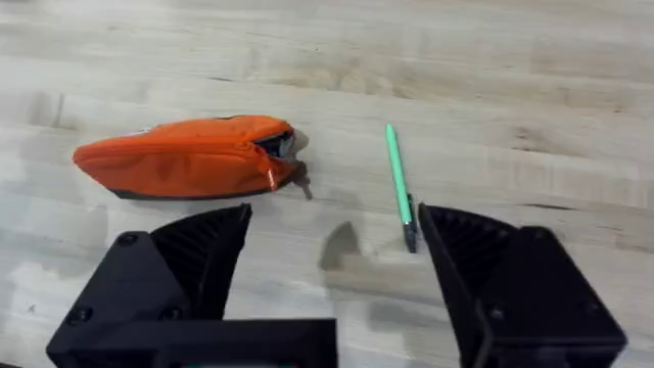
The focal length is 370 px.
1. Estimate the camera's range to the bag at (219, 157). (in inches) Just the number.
14.3
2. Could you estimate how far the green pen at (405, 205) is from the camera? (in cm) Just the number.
40.6
